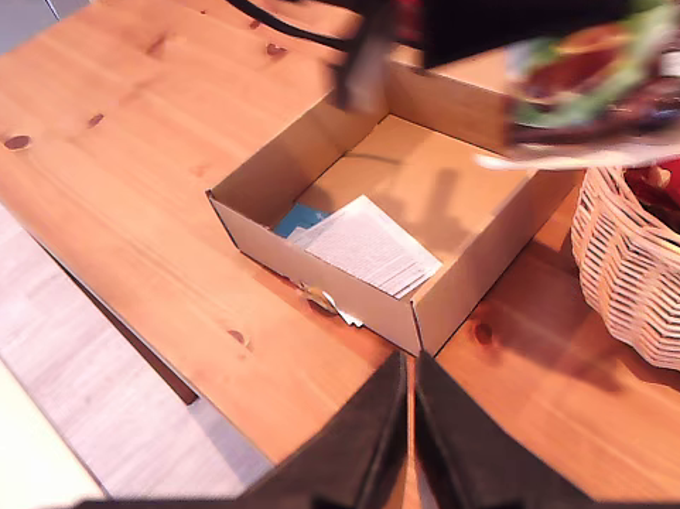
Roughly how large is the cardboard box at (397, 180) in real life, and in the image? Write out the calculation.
Real span ≈ 21.0 cm
Opposite edges: (308, 290), (474, 86)
Span in the image = √((474 - 308)² + (290 - 86)²) = 263 px
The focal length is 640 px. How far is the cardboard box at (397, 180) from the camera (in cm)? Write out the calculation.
Distance = focal length · real span / span in the image = 640 · 21.0 / 263 = 51.1 cm
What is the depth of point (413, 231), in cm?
49.9
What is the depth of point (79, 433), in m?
1.21
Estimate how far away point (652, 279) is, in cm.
33.1
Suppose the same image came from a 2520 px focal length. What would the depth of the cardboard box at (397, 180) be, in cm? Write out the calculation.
Distance = focal length · real span / span in the image = 2520 · 21.0 / 263 = 201.2 cm
